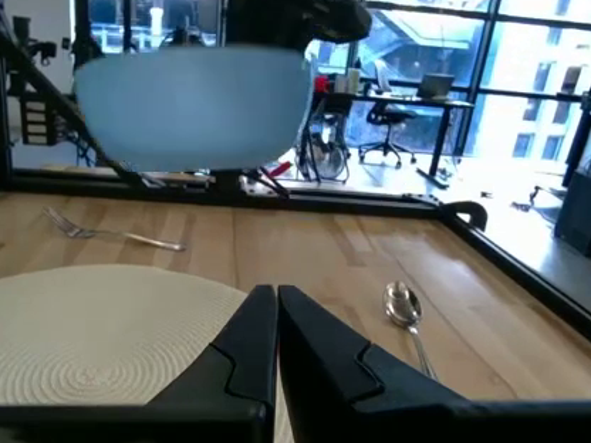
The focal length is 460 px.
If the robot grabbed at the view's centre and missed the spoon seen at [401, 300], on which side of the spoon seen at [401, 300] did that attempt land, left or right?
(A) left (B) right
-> A
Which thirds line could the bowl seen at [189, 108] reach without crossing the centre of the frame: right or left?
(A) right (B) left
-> B
